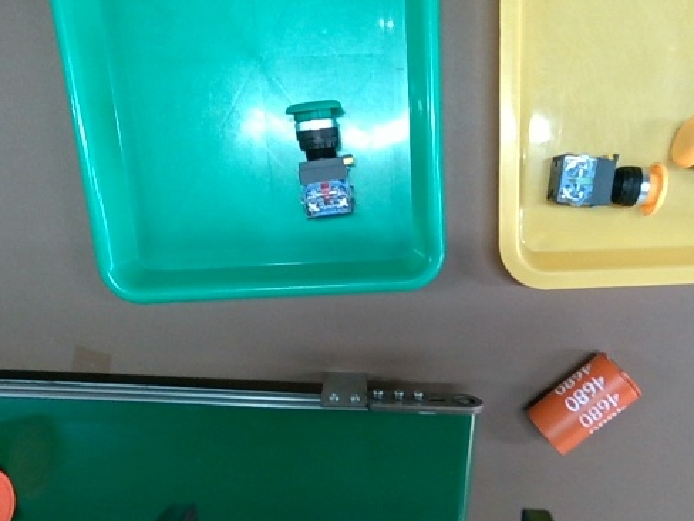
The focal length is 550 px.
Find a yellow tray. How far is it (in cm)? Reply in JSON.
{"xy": [610, 60], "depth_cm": 39.7}
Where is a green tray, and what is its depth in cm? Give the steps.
Pixel: (187, 70)
Edges: (77, 140), (440, 133)
Size in pixels = √((440 − 77)² + (140 − 133)²) = 363 px
Actual size ≈ 24.9 cm
Depth = focal length × actual size ÷ size in pixels = 550 × 24.9 ÷ 363 = 37.7 cm
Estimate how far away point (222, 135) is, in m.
0.399
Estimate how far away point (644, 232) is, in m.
0.432
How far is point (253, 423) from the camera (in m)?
0.384
